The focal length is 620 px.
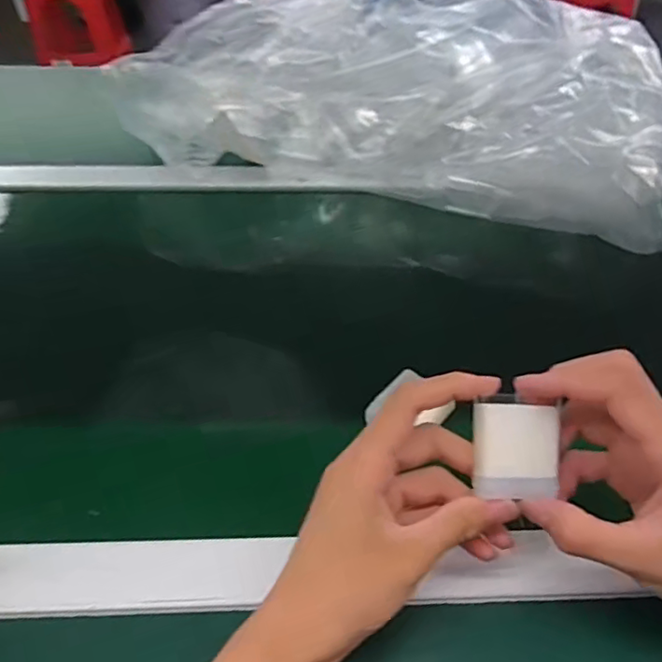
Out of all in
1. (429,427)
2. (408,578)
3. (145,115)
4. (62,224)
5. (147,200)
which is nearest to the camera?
(408,578)

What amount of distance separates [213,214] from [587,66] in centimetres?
42.1

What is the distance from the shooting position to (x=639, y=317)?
61.3 cm

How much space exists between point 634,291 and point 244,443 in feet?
1.510

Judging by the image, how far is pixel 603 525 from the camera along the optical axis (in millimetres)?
263

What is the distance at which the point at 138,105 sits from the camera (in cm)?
63.9

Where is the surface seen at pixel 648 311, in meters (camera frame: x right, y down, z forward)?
(0.326, -0.019, 0.606)

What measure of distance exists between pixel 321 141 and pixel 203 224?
0.175 meters

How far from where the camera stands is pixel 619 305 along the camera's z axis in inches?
24.44

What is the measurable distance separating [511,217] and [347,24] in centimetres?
26.7

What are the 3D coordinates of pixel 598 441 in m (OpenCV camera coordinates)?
(0.140, 0.058, 0.304)

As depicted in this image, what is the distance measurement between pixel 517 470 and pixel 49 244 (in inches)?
64.05

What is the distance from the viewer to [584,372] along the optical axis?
0.923ft

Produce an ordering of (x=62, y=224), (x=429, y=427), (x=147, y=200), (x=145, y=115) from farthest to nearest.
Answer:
1. (x=62, y=224)
2. (x=147, y=200)
3. (x=145, y=115)
4. (x=429, y=427)

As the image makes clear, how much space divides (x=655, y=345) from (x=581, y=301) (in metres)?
0.089

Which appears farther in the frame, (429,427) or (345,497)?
(429,427)

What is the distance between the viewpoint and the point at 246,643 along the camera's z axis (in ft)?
0.815

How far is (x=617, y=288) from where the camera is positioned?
618mm

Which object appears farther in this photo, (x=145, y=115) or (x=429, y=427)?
(x=145, y=115)

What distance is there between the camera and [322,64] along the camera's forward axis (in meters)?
0.639

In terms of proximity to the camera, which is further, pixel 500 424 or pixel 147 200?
pixel 147 200

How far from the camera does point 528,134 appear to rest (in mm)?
566

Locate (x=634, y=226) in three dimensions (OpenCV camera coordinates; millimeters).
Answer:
(276, -93, 546)
